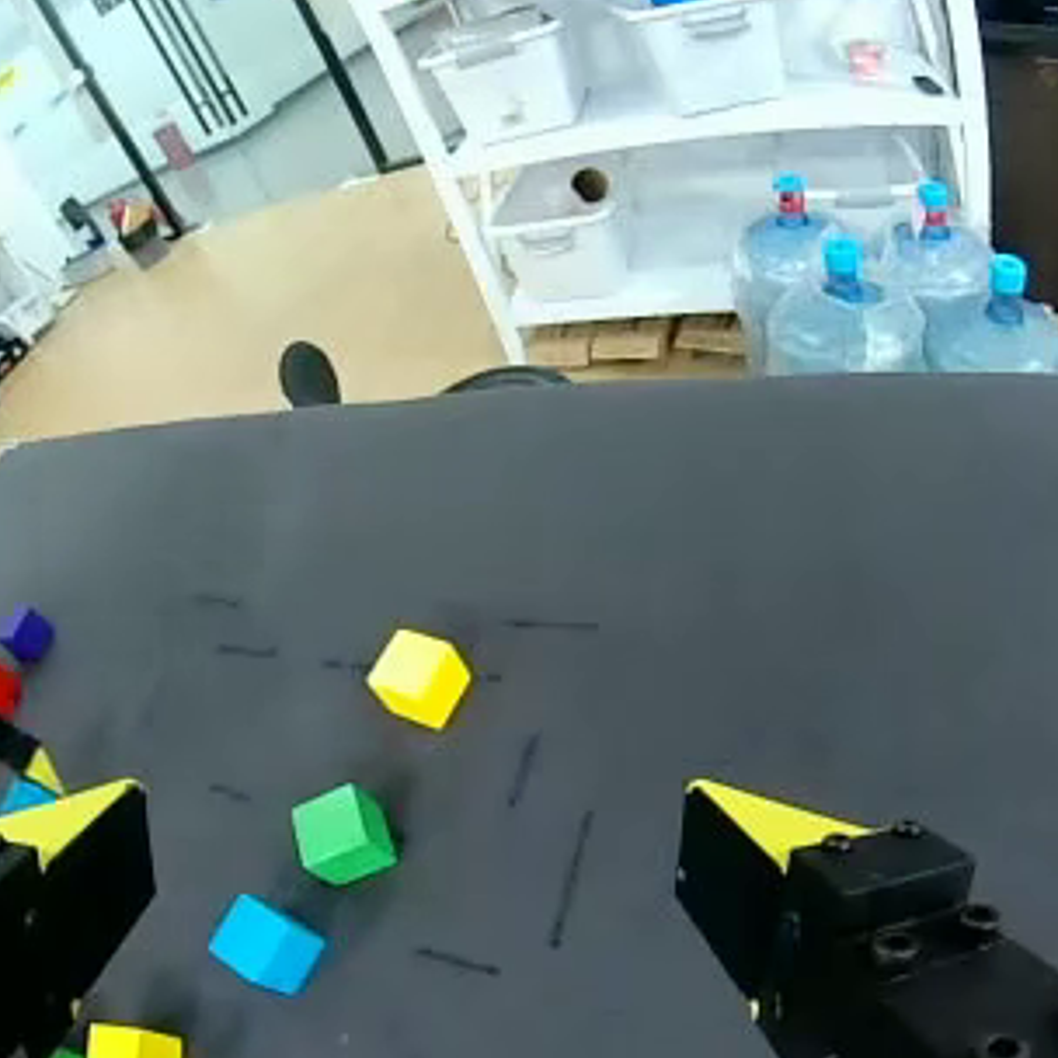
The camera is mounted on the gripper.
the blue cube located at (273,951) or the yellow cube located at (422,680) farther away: the yellow cube
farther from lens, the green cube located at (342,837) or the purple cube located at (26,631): the purple cube
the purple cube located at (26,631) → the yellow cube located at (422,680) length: 34 cm
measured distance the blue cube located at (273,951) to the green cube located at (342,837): 6 cm
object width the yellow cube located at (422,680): 4 cm
